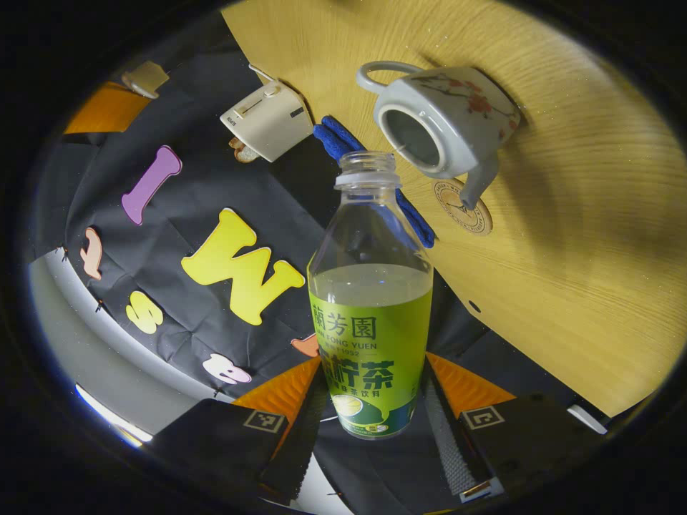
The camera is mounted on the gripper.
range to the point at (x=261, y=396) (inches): 3
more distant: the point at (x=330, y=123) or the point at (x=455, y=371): point at (x=330, y=123)
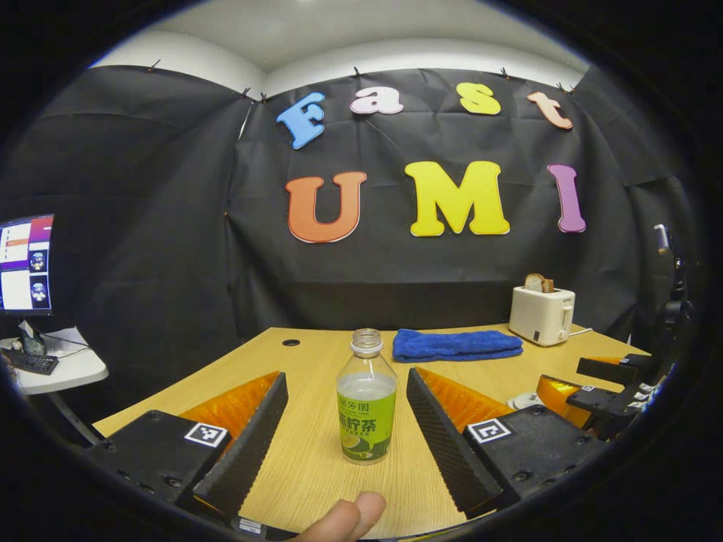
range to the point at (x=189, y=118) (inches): 25
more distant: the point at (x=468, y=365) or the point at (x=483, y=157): point at (x=483, y=157)
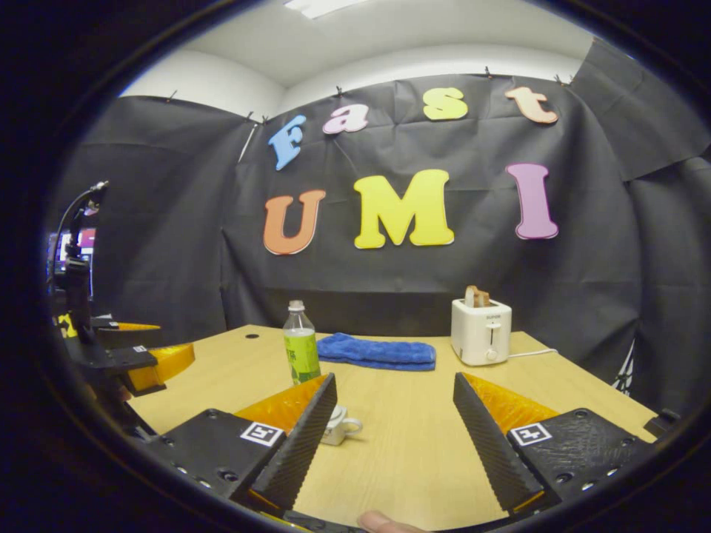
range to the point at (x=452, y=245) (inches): 28
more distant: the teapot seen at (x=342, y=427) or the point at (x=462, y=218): point at (x=462, y=218)
